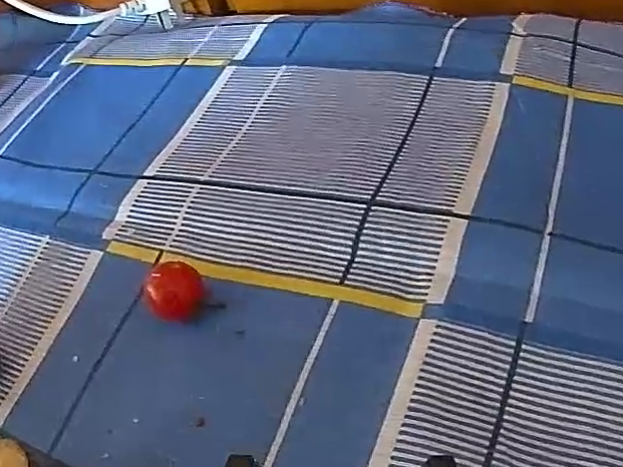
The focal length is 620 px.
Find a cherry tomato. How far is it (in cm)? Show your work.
Location: (177, 293)
Opposite edges: (142, 290), (204, 290)
Span in the image = 204 - 142 = 62 px
Real span: about 2.7 cm
Distance = focal length * real span / span in the image = 620 * 2.7 / 62 = 27.0 cm
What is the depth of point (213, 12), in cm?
45.0
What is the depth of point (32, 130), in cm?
37.6
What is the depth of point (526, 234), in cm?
25.4
